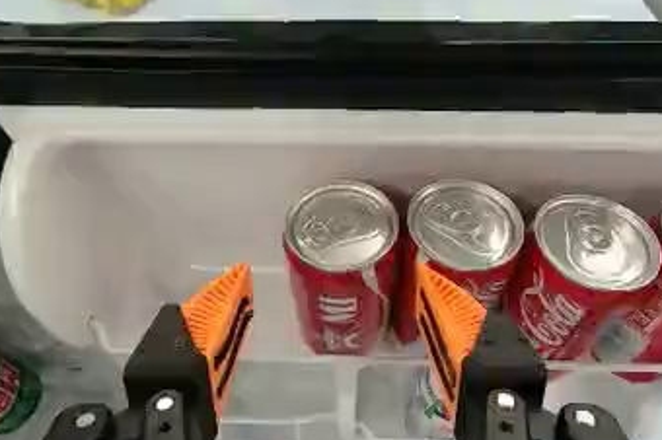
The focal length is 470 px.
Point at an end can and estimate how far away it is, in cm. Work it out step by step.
Location: (337, 285)
Endpoints: (289, 268), (394, 268)
Span in the image = 394 - 289 = 105 px
Physical span ≈ 4.9 cm
Distance = focal length * physical span / span in the image = 470 * 4.9 / 105 = 21.9 cm
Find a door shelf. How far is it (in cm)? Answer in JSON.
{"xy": [150, 197], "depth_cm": 26.1}
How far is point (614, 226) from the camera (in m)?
0.212
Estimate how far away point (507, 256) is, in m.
0.206
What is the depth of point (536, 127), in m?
0.205
